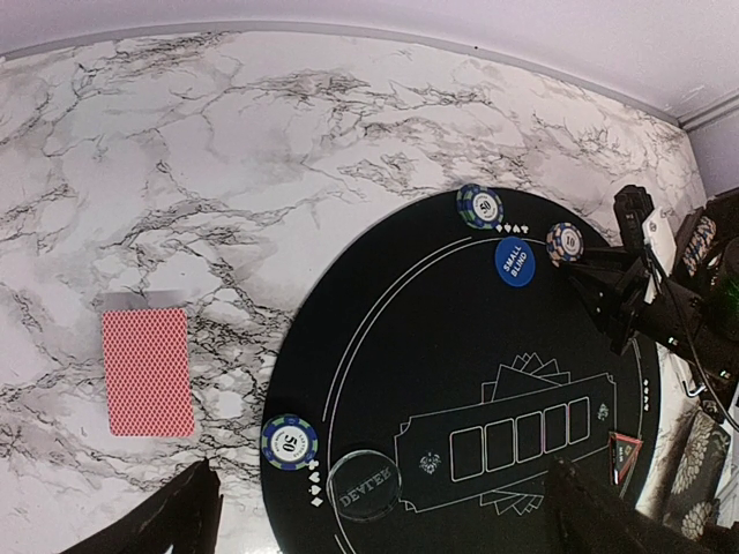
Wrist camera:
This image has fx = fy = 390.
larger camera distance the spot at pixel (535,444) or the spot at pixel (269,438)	the spot at pixel (535,444)
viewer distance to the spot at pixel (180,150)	27.8 cm
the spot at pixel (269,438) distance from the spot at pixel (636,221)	32.3 cm
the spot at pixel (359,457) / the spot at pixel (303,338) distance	10.2 cm
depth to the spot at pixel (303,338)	28.6 cm
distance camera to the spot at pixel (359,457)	28.1 cm
